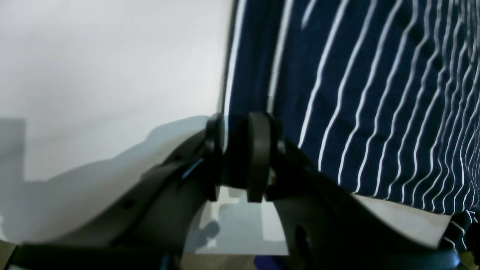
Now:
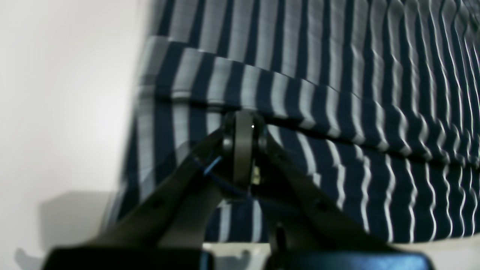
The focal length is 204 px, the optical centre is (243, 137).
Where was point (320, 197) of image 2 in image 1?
on the gripper
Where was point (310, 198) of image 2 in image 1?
on the gripper
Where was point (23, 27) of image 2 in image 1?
out of view
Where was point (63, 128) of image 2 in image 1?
out of view
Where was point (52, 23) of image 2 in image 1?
out of view
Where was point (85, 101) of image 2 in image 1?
out of view
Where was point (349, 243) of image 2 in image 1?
on the gripper
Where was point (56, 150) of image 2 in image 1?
out of view
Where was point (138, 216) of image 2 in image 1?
on the gripper
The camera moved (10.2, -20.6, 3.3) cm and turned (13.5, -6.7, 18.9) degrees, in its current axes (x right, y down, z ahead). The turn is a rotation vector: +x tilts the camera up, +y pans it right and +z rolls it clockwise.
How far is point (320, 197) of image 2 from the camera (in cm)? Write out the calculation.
Same point in image 1: it moves with the camera, so can't triangulate
Depth ≈ 6.6 cm
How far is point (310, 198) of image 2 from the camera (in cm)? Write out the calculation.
Same point in image 1: it moves with the camera, so can't triangulate
Depth ≈ 6.5 cm
